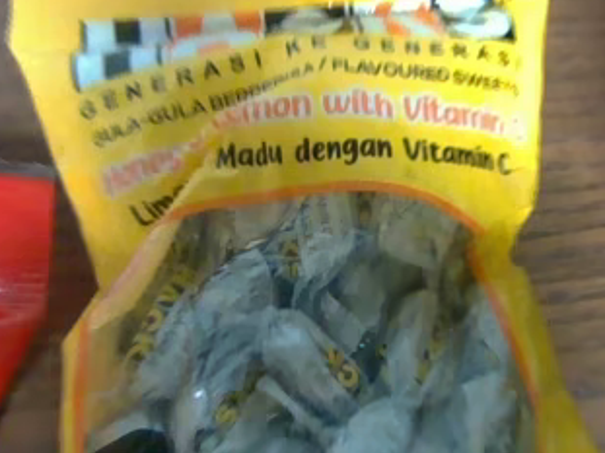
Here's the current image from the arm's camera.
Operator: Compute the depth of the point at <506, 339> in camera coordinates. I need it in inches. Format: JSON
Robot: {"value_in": 4.2}
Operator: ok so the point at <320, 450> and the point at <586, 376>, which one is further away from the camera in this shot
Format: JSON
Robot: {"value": "point at <586, 376>"}
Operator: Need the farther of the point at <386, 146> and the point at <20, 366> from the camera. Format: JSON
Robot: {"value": "point at <20, 366>"}
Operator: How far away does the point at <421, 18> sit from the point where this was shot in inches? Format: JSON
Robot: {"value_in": 5.1}
